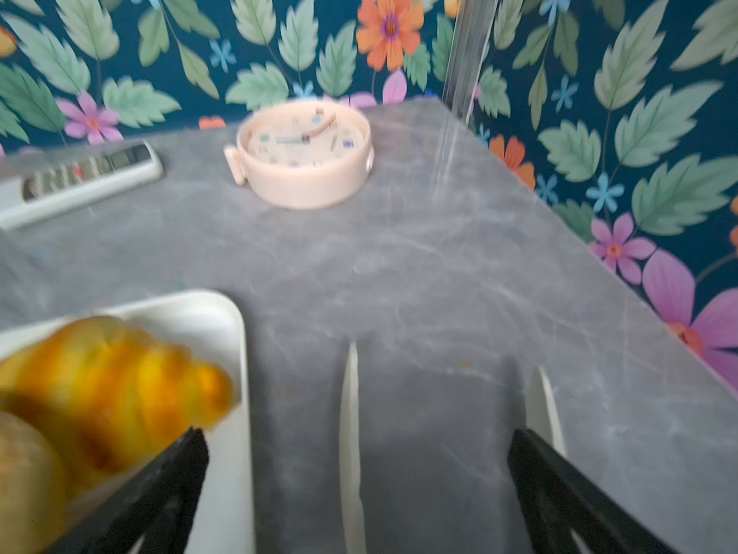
> Of the remote or the pink clock, which one would someone be wrong to call the one on the left in this photo?
(A) the pink clock
(B) the remote
A
> In a horizontally flipped copy of this photo, is the remote to the right or left of the pink clock?
(A) left
(B) right
B
